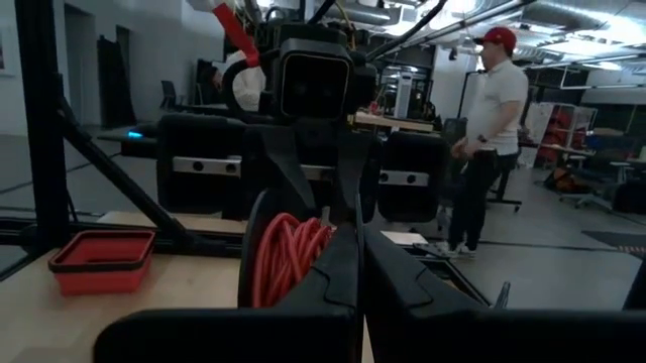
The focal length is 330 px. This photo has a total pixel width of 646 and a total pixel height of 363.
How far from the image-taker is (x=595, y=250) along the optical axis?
3.126 meters

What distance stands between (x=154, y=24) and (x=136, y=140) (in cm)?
524.3

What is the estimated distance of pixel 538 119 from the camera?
4929 mm

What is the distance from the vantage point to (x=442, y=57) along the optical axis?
16.071ft

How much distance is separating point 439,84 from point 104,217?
5050 millimetres

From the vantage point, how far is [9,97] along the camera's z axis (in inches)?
170.08

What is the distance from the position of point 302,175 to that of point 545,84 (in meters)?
6.197

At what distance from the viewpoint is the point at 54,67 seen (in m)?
0.509

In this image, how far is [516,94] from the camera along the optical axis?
222.8cm

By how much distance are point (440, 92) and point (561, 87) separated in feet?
6.193

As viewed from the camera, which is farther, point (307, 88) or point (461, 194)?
point (461, 194)

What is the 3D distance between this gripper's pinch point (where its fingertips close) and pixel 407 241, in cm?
68.7

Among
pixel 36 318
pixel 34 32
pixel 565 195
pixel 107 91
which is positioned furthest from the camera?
pixel 107 91

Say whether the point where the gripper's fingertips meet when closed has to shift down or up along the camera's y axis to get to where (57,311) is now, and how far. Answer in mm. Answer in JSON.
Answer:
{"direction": "down", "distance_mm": 148}

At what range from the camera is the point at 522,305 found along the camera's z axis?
2.069 meters

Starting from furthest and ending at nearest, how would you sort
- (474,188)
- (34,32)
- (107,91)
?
(107,91) → (474,188) → (34,32)

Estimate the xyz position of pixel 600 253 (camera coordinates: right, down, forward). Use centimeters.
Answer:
(258.1, 66.3, 305.4)

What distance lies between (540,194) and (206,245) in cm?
571.2

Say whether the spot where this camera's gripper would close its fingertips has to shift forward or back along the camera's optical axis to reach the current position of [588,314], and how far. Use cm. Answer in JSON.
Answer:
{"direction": "back", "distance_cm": 7.4}

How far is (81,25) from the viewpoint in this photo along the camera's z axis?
4.914m

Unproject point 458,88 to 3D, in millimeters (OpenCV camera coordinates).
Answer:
(2010, -1436, 4938)

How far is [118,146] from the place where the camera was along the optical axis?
954 millimetres

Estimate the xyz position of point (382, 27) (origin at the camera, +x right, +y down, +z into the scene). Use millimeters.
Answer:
(856, -2365, 4967)

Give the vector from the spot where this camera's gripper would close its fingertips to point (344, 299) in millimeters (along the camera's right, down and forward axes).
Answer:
(-7, 3, -50)

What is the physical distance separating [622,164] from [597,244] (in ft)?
5.707

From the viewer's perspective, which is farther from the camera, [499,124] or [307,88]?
[499,124]
